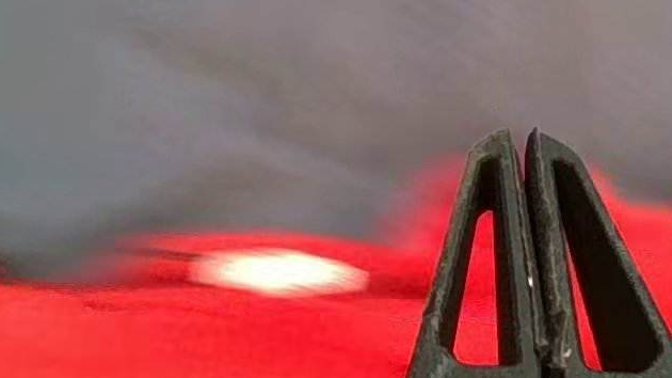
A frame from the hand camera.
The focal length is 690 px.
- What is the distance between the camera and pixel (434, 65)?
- Approx. 25 cm.
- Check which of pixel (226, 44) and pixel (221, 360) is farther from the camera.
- Pixel (226, 44).
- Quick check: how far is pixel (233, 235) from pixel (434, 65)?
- Approx. 9 cm.
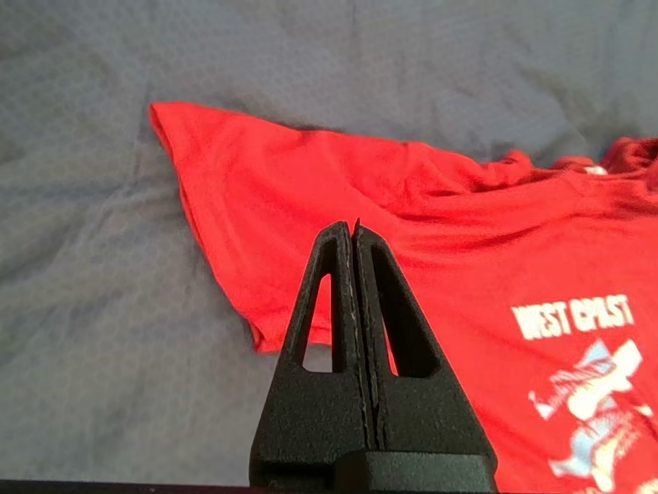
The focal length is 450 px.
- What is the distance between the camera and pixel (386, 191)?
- Approx. 29 cm.
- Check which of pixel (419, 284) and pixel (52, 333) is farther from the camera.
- Pixel (419, 284).
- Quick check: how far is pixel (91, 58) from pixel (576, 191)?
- Approx. 35 cm.
